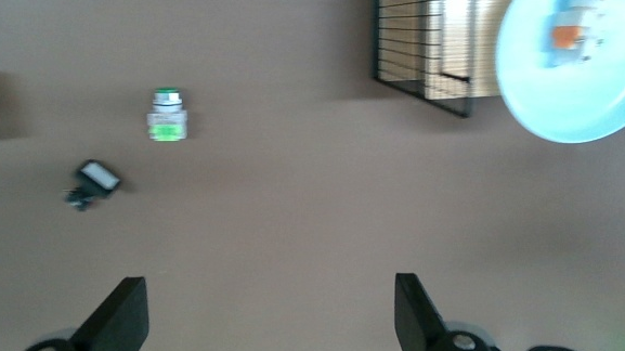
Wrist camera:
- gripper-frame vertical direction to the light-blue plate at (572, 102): up
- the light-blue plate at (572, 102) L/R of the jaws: right
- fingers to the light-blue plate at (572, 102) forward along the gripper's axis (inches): 10.4
